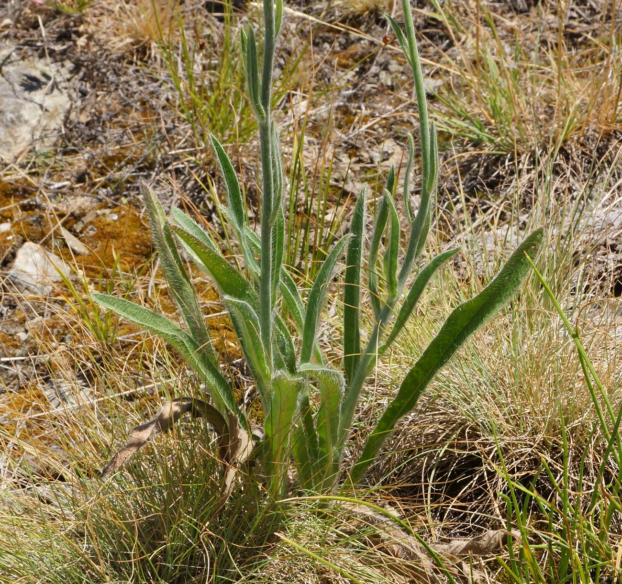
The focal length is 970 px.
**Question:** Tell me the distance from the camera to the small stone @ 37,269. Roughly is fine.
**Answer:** 65 centimeters

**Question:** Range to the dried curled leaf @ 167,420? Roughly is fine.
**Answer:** 48 centimeters

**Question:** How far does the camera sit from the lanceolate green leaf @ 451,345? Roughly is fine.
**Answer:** 48 centimeters

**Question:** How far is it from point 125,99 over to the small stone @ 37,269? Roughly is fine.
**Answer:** 24 centimeters

